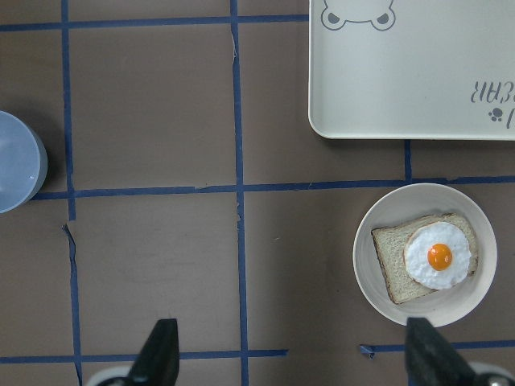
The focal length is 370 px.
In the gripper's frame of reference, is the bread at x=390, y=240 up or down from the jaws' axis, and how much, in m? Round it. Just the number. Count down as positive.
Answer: 0.05
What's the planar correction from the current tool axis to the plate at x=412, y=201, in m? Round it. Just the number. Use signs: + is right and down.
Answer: 0.20, -0.01
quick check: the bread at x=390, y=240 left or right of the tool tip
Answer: right
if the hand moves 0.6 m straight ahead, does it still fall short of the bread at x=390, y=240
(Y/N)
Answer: N
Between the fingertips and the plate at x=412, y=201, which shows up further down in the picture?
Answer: the fingertips
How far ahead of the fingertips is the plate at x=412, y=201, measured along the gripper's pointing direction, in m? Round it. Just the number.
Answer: 0.37
